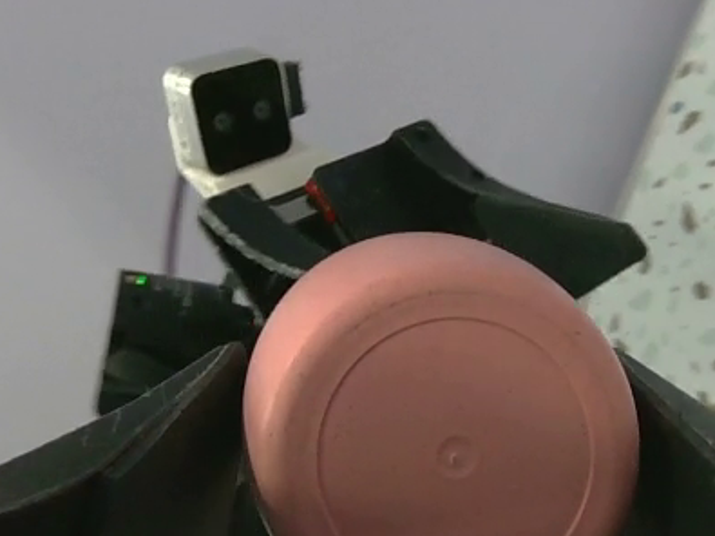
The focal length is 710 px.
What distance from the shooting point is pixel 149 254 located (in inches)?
25.16

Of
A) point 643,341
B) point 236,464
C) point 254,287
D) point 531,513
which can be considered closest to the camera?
point 531,513

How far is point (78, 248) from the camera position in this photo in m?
0.62

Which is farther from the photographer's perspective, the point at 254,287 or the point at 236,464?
the point at 254,287

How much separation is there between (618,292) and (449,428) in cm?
61.1

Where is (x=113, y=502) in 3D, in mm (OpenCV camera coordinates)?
(-30, 29, 89)

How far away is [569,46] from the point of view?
2.157 feet

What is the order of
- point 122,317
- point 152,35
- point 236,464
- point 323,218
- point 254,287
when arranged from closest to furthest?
point 236,464 → point 254,287 → point 323,218 → point 122,317 → point 152,35

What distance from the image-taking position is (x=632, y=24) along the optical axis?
66.2cm

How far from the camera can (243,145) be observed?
29.4 centimetres

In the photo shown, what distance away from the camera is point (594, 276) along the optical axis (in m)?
0.23

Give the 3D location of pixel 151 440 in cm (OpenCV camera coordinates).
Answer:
(-2.8, 2.4, 10.0)

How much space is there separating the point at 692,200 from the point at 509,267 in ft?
1.83

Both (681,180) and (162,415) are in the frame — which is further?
(681,180)

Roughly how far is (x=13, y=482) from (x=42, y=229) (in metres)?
0.57

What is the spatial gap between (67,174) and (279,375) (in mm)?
556

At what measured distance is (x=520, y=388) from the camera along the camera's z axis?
98 millimetres

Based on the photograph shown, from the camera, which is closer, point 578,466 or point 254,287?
point 578,466

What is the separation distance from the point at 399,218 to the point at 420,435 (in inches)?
7.57

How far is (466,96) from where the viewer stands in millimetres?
655

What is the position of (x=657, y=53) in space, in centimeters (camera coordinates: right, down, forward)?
(29.7, -21.2, 67.8)

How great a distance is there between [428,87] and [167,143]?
0.758ft

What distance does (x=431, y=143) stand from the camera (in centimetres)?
29.7
